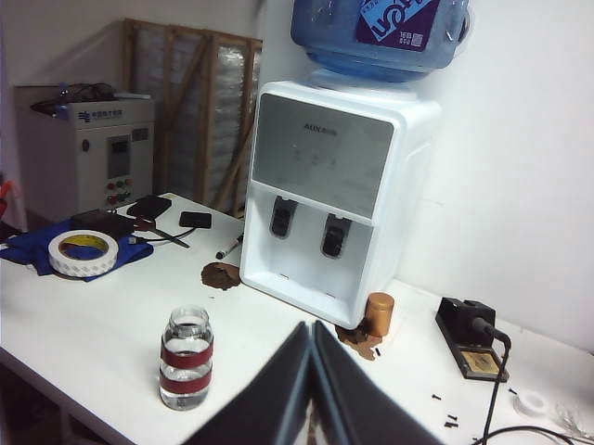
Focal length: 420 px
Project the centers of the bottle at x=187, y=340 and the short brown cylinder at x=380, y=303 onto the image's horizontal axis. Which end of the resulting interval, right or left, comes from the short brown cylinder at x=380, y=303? right
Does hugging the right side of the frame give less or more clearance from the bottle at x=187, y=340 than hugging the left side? more
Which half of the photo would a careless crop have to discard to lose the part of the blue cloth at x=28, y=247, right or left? left
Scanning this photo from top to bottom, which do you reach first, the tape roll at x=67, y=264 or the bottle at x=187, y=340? the tape roll
